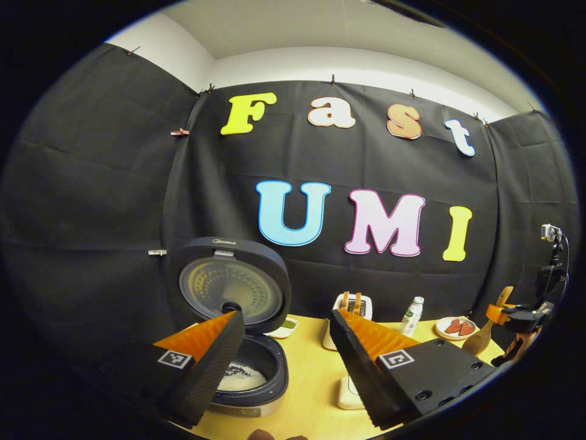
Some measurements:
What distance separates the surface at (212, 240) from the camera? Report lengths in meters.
0.308 meters.
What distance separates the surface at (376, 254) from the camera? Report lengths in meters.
0.787 meters.
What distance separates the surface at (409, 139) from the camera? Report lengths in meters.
0.767 meters.
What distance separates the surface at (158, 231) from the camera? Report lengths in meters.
0.843 meters.
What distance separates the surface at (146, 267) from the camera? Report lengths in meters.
0.752 meters.
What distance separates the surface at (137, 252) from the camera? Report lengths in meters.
0.703 meters.
